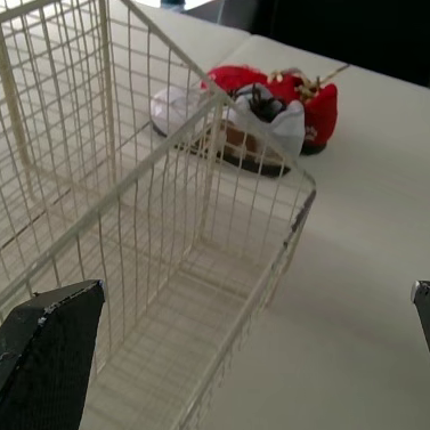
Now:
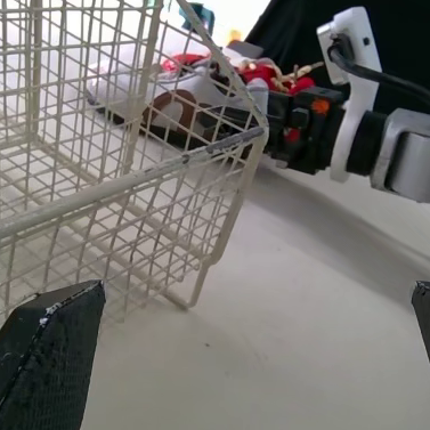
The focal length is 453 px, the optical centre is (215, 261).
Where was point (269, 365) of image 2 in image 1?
[355, 357]
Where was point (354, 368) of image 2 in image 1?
[418, 345]
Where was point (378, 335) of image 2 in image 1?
hidden
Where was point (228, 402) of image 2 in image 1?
[334, 393]
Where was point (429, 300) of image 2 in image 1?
on the gripper
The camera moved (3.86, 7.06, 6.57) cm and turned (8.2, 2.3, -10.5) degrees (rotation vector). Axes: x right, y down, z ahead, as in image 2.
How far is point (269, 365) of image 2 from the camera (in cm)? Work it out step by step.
Match in image 1: (355, 357)
Lens distortion: small
With the camera's turn undone = (355, 357) rotated by (-8.2, -2.3, 10.5) degrees = (315, 449)
Disparity in y = 449 − 365 = 84 px
Pixels from centre = 449 − 261 = 188 px
Depth = (focal length × move down − pixels from centre × move ahead) / disparity = (453 × 7.06 − 188 × 6.57) / 84 = (3198.18 − 1235.16) / 84 = 1963.02 / 84 = 23.4 cm
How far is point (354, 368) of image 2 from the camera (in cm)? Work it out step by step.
Match in image 1: (418, 345)
Lens distortion: small
With the camera's turn undone = (418, 345) rotated by (-8.2, -2.3, 10.5) degrees = (380, 448)
Disparity in y = 448 − 368 = 80 px
Pixels from centre = 448 − 261 = 187 px
Depth = (focal length × move down − pixels from centre × move ahead) / disparity = (453 × 7.06 − 187 × 6.57) / 80 = (3198.18 − 1228.59) / 80 = 1969.59 / 80 = 24.6 cm
